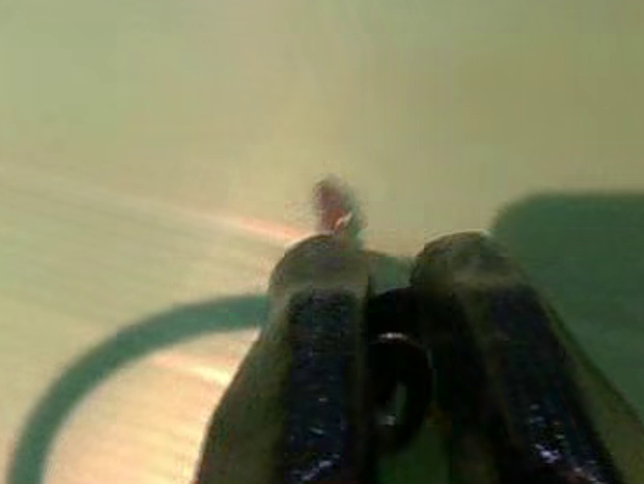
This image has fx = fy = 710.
Quick one: depth of the point at 388,196? Tell me briefly.
The depth is 119 millimeters.
I need the actual distance from the point at 32,252 to the keys at 395,376, not the on-screen one. Tell me briefly.
roughly 70 millimeters
From this vantage point, how far off is the point at 531,310? Tell me briefly.
Depth: 73 millimeters.
Quick one: depth of the point at 191,219? Tell me briefly.
124 millimeters from the camera.
Distance of the keys at 395,376 from the lens? Tell me briefly.
Roughly 102 millimeters from the viewpoint.
